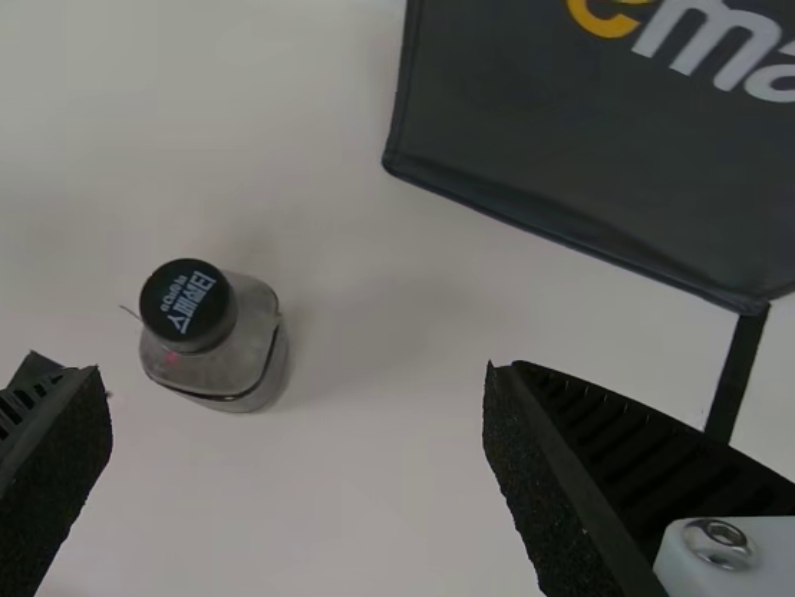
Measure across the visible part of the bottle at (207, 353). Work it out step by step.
True size ≈ 6.5 cm
Edge pixels: (193, 399), (233, 273)
Size in the image = √((233 − 193)² + (399 − 273)²) = 132 px
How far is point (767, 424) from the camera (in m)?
0.388
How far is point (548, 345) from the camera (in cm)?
40.1
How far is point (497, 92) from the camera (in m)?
0.311
